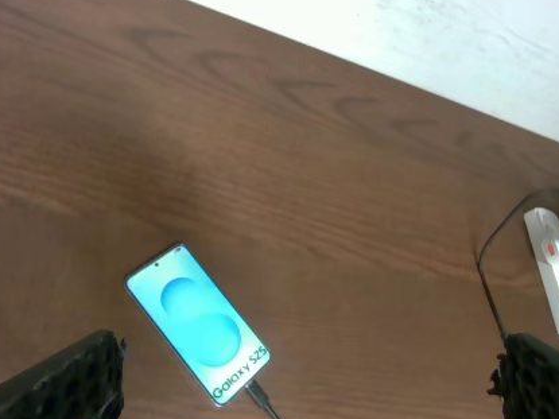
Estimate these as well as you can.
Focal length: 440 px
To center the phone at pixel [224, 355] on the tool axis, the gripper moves 0.080 m left and 0.232 m down.
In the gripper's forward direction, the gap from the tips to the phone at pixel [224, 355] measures 0.231 m.
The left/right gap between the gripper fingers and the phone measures 0.080 m left.
